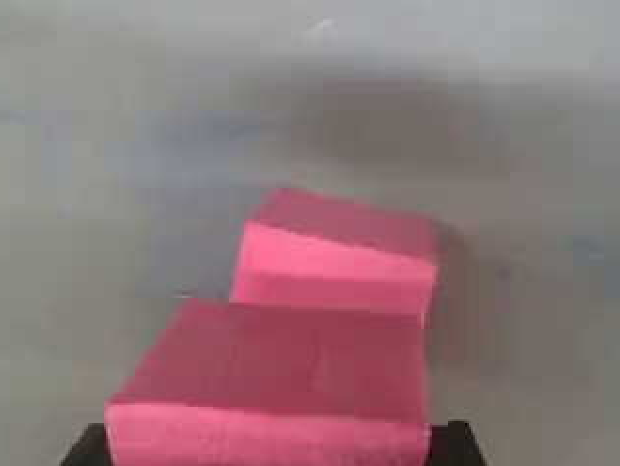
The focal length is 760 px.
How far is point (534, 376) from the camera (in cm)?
30.0
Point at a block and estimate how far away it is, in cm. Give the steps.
Position in the image: (315, 251)
Endpoints: (241, 242), (437, 264)
Size in the image = √((437 - 241)² + (264 - 242)²) = 197 px
Actual size ≈ 6.2 cm
Distance from the camera = focal length · actual size / size in the image = 760 · 6.2 / 197 = 23.9 cm
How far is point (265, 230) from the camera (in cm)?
23.5
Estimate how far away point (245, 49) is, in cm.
28.1
